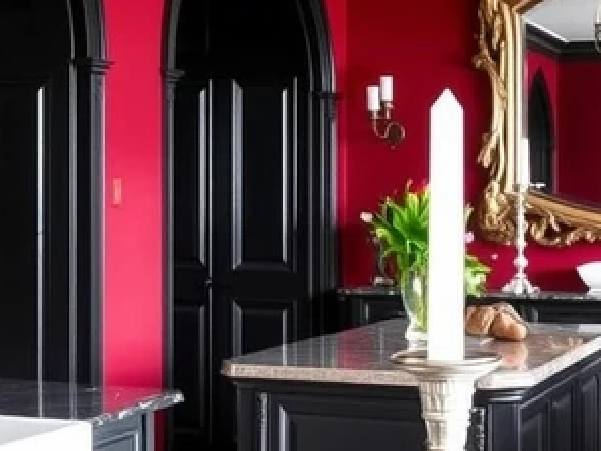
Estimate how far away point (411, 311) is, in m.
3.506
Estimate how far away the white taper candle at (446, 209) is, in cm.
94.9
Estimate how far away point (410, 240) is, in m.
3.615
